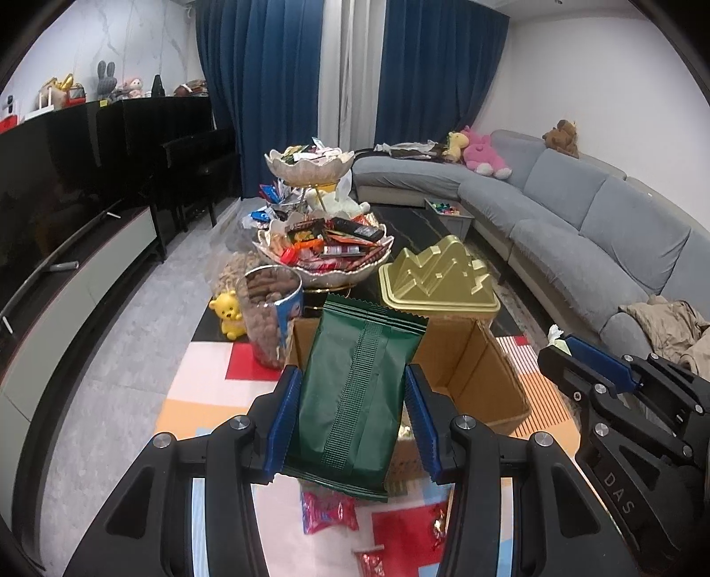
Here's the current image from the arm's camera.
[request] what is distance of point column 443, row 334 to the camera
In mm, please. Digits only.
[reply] 325
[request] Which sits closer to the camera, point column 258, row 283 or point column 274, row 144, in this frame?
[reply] point column 258, row 283
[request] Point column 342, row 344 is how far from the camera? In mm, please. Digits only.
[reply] 124
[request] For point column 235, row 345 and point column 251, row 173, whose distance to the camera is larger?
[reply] point column 251, row 173
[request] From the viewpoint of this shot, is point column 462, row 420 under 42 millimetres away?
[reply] No
